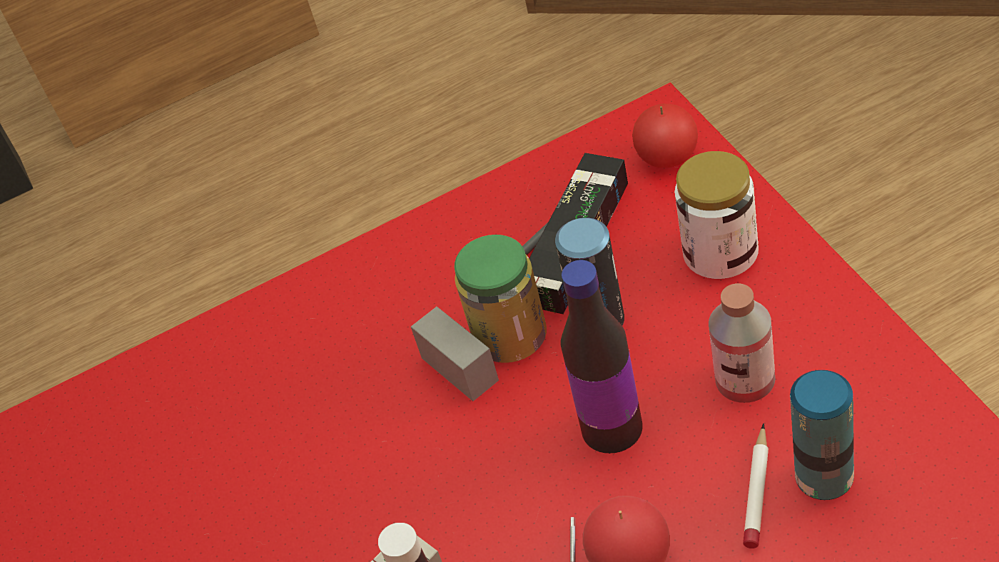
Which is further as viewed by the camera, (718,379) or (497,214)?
(497,214)

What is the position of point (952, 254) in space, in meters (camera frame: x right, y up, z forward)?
(0.689, 0.041, 2.324)

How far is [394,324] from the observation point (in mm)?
1626

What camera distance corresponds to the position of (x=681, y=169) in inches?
60.39

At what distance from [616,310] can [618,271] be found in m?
0.09

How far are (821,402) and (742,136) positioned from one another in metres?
1.32

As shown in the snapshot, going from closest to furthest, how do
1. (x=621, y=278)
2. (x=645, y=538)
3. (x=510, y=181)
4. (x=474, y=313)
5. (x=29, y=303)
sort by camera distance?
(x=645, y=538) → (x=474, y=313) → (x=621, y=278) → (x=510, y=181) → (x=29, y=303)

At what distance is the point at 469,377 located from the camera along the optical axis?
1.51 metres

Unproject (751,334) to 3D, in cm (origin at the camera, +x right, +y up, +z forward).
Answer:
(23.3, -5.0, 141.1)

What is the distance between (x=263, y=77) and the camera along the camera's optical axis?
2901mm

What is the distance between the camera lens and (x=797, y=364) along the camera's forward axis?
4.914 feet

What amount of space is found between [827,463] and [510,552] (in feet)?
0.99

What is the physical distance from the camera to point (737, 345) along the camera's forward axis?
141.4 centimetres

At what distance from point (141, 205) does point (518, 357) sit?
1.36m

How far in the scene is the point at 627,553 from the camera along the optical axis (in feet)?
4.34

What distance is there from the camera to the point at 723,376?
1462 millimetres

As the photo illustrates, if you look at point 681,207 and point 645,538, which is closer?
point 645,538
